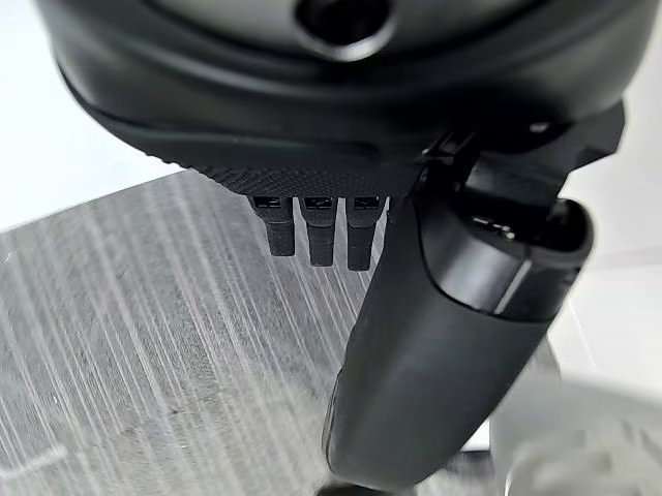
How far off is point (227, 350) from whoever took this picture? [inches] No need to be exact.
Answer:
23 inches
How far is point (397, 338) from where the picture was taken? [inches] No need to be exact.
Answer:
3 inches
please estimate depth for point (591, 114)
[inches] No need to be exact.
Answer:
2 inches
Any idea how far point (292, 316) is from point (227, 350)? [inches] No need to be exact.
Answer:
5 inches
